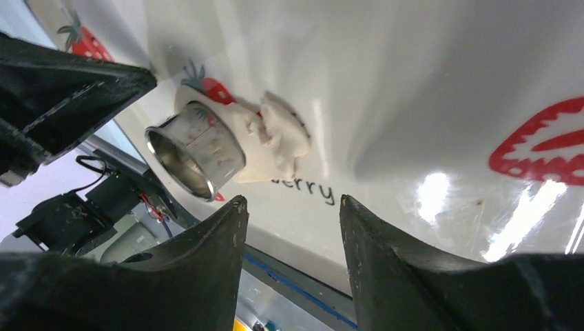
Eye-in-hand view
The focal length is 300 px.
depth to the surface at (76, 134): 0.195 meters
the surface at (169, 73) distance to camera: 0.191 meters
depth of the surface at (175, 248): 0.081 meters
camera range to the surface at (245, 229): 0.135 meters
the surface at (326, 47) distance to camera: 0.110 meters
